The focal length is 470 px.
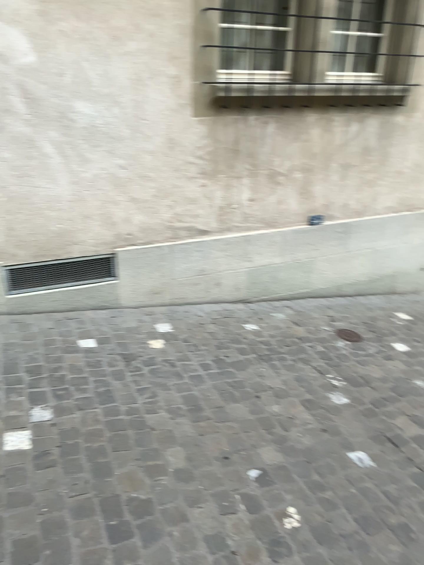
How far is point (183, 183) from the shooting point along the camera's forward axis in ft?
10.00

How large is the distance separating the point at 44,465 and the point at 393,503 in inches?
57.7

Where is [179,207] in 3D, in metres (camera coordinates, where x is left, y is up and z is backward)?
(0.21, 0.46, -3.10)

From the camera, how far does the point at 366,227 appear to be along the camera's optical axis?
370 centimetres

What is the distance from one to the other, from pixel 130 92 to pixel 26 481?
207 centimetres

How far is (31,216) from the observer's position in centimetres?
276

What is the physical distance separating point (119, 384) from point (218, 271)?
49.7 inches

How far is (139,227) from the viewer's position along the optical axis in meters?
3.05

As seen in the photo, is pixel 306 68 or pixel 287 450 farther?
pixel 306 68

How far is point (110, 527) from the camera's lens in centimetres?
167

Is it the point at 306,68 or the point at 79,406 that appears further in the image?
the point at 306,68

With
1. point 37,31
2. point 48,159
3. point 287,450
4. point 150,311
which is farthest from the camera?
point 150,311

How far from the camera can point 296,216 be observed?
3.38 metres

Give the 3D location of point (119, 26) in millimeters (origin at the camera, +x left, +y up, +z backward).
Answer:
(509, 1386, -2592)

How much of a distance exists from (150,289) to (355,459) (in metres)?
1.71

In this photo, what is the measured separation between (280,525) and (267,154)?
90.0 inches

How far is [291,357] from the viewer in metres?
2.95

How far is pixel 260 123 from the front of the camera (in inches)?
124

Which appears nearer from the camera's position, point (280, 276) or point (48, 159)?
point (48, 159)

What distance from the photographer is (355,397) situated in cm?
266

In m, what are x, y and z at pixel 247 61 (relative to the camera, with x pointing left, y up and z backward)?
(-0.24, 1.45, -3.15)

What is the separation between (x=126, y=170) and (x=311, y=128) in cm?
135

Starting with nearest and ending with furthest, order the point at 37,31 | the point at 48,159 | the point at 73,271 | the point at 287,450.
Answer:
the point at 287,450
the point at 37,31
the point at 48,159
the point at 73,271
